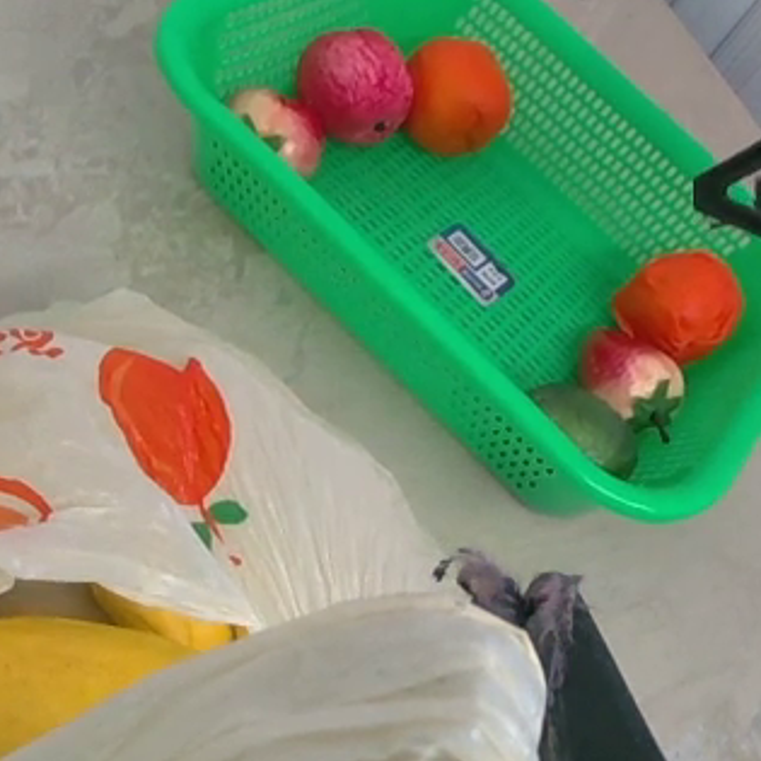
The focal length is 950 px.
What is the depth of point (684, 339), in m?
0.571
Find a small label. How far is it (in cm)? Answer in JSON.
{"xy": [472, 262], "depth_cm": 59.4}
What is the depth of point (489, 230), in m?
0.617
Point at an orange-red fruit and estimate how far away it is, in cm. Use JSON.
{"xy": [680, 303], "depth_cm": 57.1}
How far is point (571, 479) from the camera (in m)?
0.433
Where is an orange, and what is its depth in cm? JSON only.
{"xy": [460, 95], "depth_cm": 58.7}
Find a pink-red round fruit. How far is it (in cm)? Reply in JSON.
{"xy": [356, 88], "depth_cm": 55.1}
